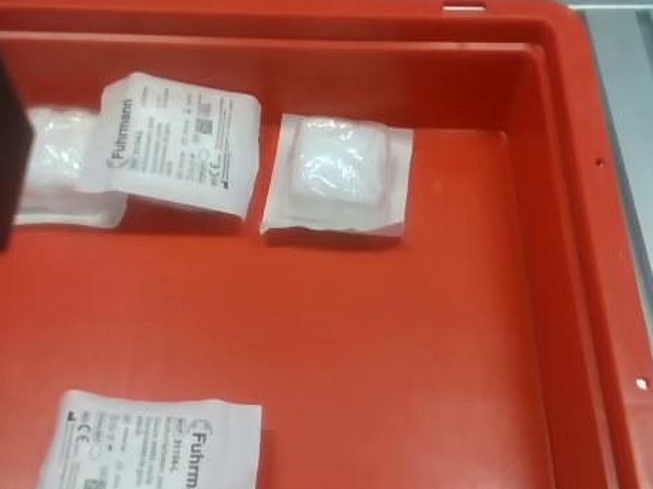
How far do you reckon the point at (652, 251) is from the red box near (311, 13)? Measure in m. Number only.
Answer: 0.211
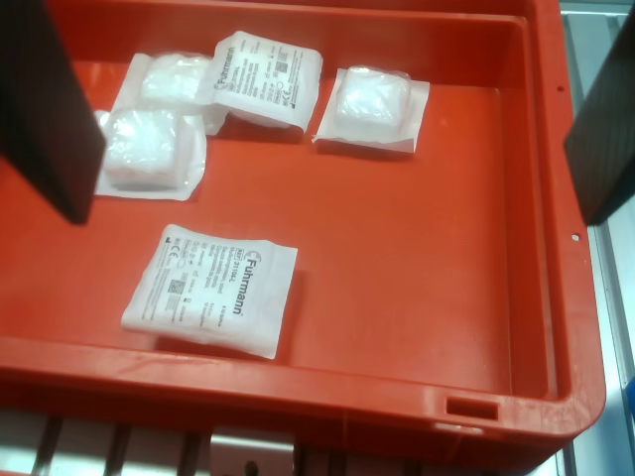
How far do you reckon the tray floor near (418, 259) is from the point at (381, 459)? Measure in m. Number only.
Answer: 0.125
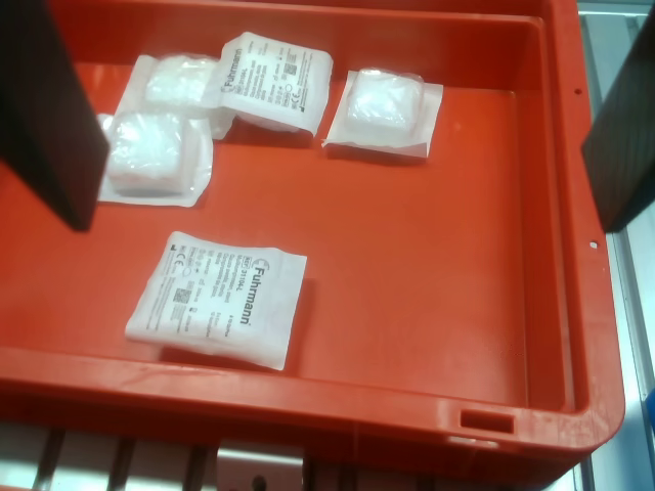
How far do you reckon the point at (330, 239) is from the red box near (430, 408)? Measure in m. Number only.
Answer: 0.160
